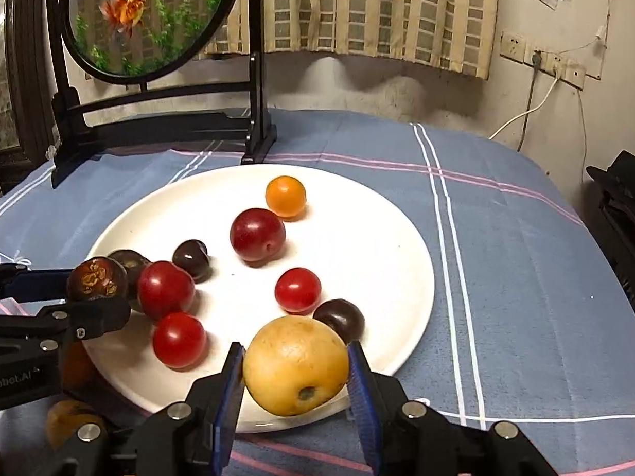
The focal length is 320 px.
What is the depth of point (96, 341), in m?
0.160
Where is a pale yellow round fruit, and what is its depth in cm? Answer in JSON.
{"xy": [295, 365], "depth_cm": 10.0}
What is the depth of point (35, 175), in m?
0.407
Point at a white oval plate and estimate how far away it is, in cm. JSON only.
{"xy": [369, 256], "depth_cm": 24.2}
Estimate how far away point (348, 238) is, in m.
0.260
